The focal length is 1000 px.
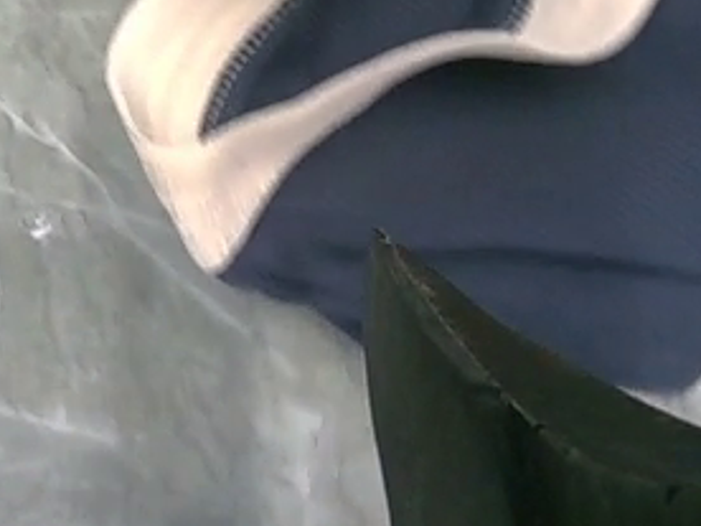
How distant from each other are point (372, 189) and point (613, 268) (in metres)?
0.053

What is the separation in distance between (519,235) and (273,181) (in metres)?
0.052

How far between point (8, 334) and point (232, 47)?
0.091 m

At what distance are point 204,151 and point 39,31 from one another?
59 millimetres

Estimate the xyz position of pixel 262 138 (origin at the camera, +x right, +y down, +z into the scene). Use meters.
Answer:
(-0.016, -0.023, 0.185)

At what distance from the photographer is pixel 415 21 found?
214mm

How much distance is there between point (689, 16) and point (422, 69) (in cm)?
5.5

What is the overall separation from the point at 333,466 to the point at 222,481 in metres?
0.027

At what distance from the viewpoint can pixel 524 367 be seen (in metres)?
0.100

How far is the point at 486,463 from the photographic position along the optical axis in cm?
8.5

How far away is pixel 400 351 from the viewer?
0.120 metres

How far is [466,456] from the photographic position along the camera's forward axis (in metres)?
0.091

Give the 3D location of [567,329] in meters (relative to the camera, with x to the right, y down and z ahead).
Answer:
(0.045, 0.013, 0.221)

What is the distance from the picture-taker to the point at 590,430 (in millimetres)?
84

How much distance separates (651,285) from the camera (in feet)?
0.721

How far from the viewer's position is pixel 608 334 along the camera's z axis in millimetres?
223

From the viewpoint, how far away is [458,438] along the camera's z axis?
9.4cm

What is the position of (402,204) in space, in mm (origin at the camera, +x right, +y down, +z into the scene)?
(10, -12, 204)
